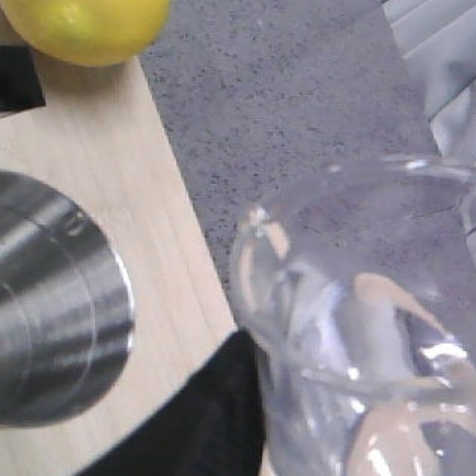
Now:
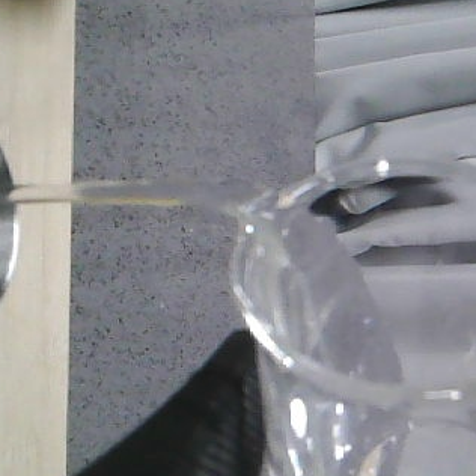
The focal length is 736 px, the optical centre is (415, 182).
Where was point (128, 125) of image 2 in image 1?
[241, 170]
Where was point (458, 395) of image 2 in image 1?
moved
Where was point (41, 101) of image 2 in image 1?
[149, 177]
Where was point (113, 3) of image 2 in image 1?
[185, 68]
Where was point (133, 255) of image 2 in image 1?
hidden
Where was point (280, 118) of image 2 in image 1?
[384, 111]
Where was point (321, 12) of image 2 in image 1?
out of view
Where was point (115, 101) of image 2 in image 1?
[220, 153]
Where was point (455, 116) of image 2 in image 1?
out of view
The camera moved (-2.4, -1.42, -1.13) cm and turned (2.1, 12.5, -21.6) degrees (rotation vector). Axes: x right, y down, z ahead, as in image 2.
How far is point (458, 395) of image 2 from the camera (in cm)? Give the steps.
In image 1: it moved, so can't triangulate
Depth ≈ 8.7 cm
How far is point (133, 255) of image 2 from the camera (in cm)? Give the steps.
In image 1: hidden, so can't triangulate
Depth ≈ 40.5 cm
